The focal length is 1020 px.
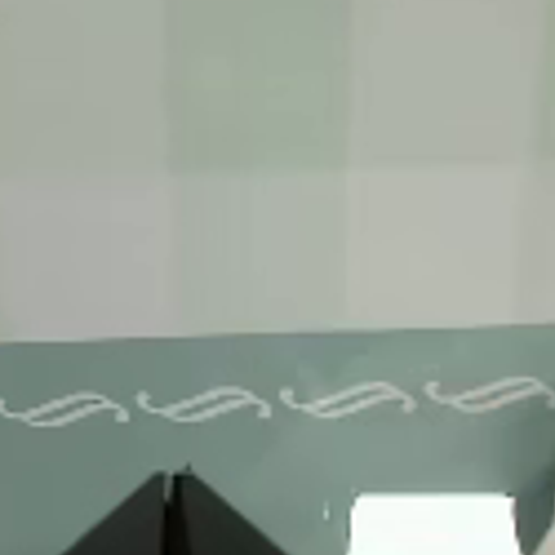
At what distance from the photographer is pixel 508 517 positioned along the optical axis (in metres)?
0.292

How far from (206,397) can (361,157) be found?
7.4 cm

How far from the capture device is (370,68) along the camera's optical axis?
0.234 metres

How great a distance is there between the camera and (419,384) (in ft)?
0.891

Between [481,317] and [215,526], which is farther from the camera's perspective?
[481,317]

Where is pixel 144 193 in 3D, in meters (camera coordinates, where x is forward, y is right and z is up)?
(0.240, -0.032, 0.020)

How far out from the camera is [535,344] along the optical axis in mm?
270

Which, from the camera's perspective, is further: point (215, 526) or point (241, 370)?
point (241, 370)

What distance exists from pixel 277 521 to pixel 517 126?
0.405ft

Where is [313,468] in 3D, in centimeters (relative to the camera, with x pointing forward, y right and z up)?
(27.8, 1.0, -5.2)

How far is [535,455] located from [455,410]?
2.7 centimetres

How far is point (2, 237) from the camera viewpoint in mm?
240

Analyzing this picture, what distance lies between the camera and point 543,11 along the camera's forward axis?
0.233 meters

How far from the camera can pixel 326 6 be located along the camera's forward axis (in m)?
0.227

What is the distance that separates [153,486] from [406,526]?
0.123 metres

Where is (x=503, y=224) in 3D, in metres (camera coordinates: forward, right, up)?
(0.254, 0.054, 0.013)

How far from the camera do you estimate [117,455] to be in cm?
26.9

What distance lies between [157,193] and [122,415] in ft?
0.204

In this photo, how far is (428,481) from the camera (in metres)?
0.285

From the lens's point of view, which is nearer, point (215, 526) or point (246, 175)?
point (215, 526)

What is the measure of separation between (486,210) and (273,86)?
61 mm
